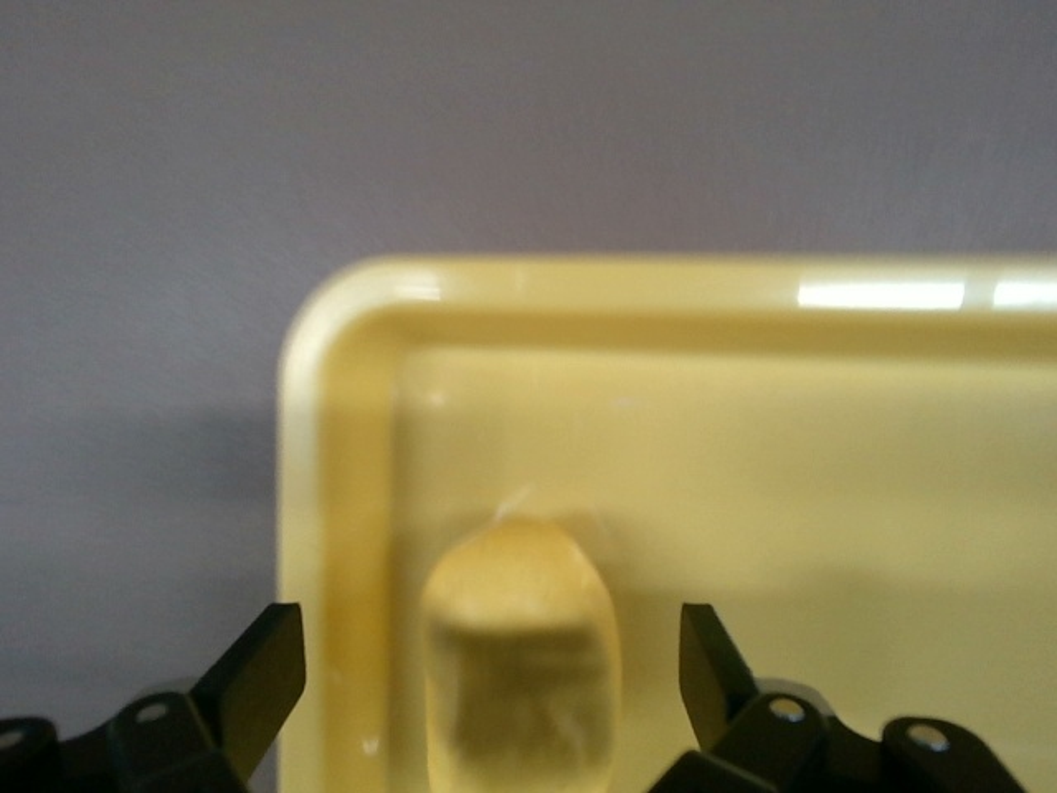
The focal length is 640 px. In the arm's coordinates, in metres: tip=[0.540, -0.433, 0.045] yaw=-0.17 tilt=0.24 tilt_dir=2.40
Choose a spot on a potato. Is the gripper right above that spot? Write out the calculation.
Potato: at (519, 653)
Going straight down, the gripper lands at: (510, 623)
Offset right in the image ≈ 0.001 m
Offset up in the image ≈ -0.011 m
Image right, in the arm's axes = (cos(yaw), sin(yaw)) = (cos(-0.17), sin(-0.17)) = (0.986, -0.169)
Image up, in the arm's axes = (-sin(yaw), cos(yaw)) = (0.169, 0.986)
Move = offset right * image right + offset up * image up = 0.001 * (0.986, -0.169) + (-0.011) * (0.169, 0.986) = (-0.001, -0.011) m
New position = tip + move = (0.540, -0.433) + (-0.001, -0.011) = (0.539, -0.444) m
Distance to move = sqrt((-0.001)^2 + (-0.011)^2) = 0.011 m
Lined up (within 0.02 m)? 0.011 < 0.02, so yes
